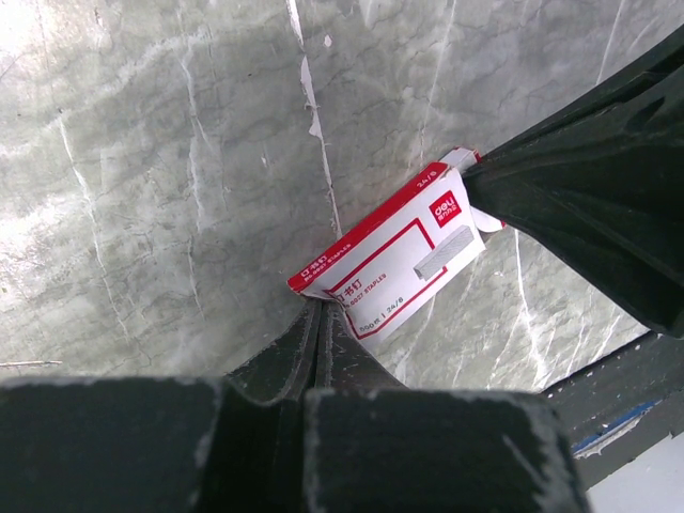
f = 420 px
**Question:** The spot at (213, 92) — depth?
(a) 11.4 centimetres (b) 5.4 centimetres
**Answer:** a

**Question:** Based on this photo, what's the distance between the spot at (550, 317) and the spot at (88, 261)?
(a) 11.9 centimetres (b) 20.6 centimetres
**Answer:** b

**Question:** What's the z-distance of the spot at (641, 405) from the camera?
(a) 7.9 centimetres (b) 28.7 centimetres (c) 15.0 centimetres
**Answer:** b

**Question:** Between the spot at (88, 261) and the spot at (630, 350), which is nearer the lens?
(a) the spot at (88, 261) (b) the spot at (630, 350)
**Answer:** a

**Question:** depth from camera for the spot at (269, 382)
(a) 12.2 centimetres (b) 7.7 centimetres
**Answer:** b

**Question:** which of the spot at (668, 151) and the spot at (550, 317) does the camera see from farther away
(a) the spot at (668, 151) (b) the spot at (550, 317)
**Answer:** b

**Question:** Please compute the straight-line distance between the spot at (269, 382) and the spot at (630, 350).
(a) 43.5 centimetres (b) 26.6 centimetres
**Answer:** b

